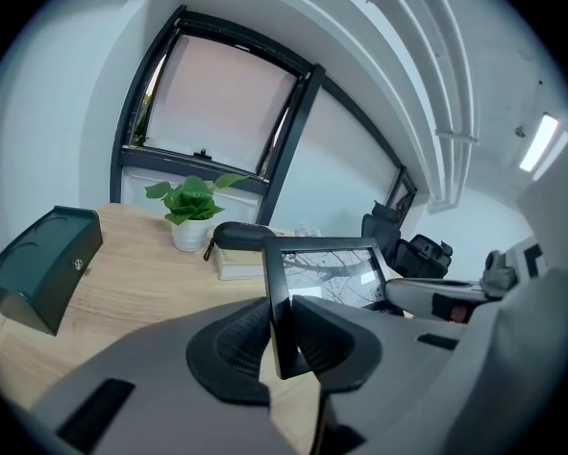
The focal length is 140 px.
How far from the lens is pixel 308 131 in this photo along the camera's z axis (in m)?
0.918

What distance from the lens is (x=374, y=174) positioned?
1440 mm

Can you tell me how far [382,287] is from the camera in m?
0.145

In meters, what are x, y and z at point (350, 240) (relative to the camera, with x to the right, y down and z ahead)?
(0.072, 0.013, 0.149)

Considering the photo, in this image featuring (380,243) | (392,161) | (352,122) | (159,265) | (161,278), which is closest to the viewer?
(161,278)

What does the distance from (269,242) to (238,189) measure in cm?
78.9

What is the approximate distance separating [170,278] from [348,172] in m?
1.455

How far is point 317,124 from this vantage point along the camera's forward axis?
91.9cm

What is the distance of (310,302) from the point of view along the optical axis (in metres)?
0.093

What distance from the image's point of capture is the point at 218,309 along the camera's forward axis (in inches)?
3.06

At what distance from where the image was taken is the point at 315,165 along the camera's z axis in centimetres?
107.6

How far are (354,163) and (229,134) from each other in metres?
1.102

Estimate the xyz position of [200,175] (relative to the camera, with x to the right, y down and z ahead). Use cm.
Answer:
(-45.2, -28.4, 69.8)

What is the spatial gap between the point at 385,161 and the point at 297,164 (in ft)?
4.039

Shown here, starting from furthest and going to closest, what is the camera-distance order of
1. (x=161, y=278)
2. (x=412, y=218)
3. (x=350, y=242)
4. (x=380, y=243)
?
1. (x=412, y=218)
2. (x=380, y=243)
3. (x=161, y=278)
4. (x=350, y=242)

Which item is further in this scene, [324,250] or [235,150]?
[235,150]

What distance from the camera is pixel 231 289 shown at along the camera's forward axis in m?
0.278

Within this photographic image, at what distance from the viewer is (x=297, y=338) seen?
95mm

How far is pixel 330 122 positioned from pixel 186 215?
1.176 meters

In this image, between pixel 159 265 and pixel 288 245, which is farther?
pixel 159 265

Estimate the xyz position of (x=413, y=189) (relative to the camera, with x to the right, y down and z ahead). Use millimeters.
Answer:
(2295, -668, 2041)

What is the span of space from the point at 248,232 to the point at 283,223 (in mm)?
852

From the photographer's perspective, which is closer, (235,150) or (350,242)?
(350,242)
